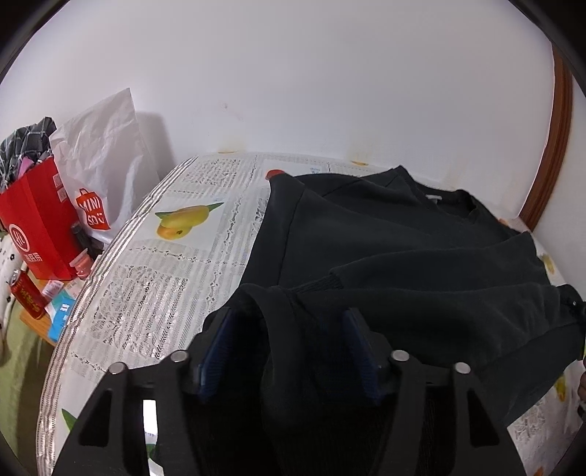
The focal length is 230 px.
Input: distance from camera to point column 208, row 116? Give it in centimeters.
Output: Around 35.1 centimeters.
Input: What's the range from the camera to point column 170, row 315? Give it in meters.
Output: 0.155 meters, roughly.
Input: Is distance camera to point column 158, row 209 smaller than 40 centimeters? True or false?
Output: true
